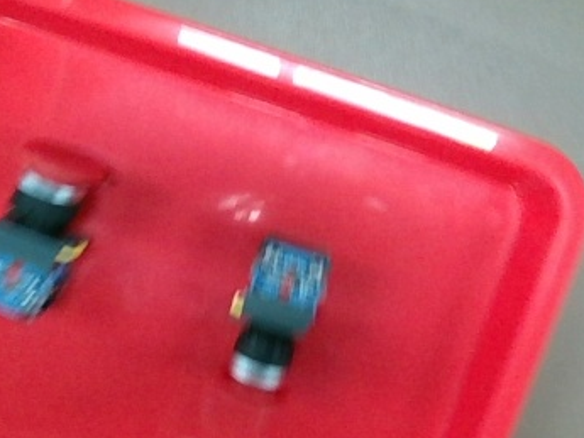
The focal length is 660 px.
Q: what's the real distance the spot at [176, 276] to the spot at [19, 202]
Measure in inches. Return JSON.
A: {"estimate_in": 3.2}
Q: What's the range from the camera to the spot at [523, 251] in inches? Return JSON.
A: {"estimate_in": 12.5}
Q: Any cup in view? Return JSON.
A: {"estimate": false}
Q: Find a red tray. Give the pixel, then the depth in inches. Return JSON.
A: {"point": [435, 242], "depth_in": 12.9}
Q: Locate the red-capped button with one point. Return JSON.
A: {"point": [38, 242]}
